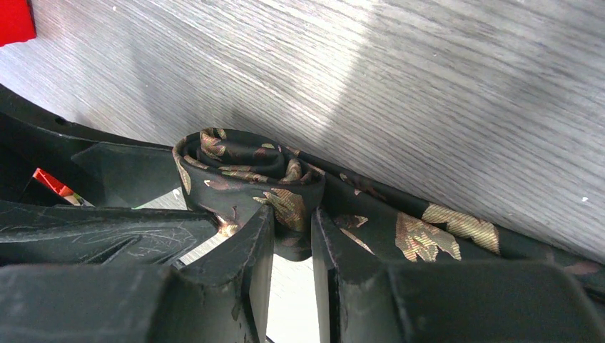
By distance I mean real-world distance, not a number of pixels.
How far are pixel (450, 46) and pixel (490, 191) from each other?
5.3 centimetres
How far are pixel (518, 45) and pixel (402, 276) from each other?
8.9 centimetres
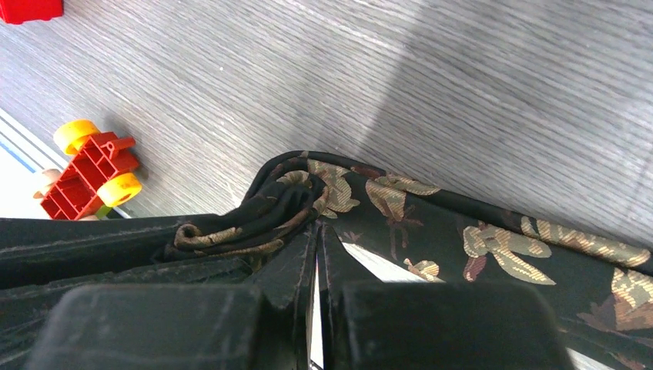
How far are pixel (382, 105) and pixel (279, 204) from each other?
5.6 centimetres
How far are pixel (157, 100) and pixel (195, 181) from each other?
5.6 centimetres
